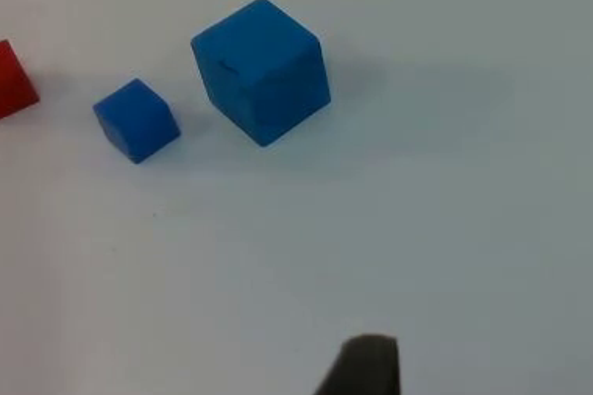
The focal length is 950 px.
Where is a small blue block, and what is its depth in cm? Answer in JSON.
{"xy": [136, 117], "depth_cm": 49.5}
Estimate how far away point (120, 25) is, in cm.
58.2
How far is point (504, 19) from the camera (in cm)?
57.1
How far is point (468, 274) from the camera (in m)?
0.453
